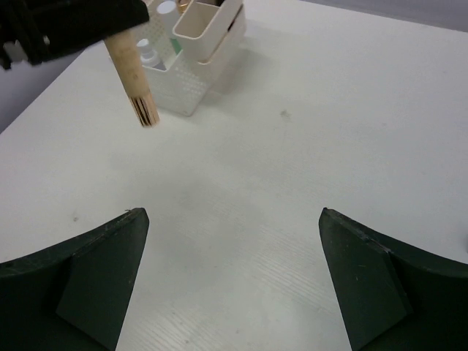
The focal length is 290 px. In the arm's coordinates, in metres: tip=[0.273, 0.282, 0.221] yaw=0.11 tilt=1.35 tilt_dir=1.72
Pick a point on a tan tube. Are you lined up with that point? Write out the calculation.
Tan tube: pixel (121, 45)
Where the gripper would land if it went straight down: (269, 278)
Offset right in the picture ≈ -0.074 m
Offset up in the picture ≈ 0.120 m
Picture right, in the arm's axes = (cos(yaw), sin(yaw)) = (cos(0.11), sin(0.11)) = (0.994, 0.110)
Picture up, in the arm's axes = (-sin(yaw), cos(yaw)) = (-0.110, 0.994)
Move = offset right × picture right + offset up × picture up = -0.074 × (0.994, 0.110) + 0.120 × (-0.110, 0.994) = (-0.087, 0.111) m
New position = tip + move = (0.273, 0.282) + (-0.087, 0.111) = (0.186, 0.393) m
Distance to move = √((-0.087)² + 0.111²) = 0.141 m
Lined up (within 0.02 m)? 0.141 ≥ 0.02, so no
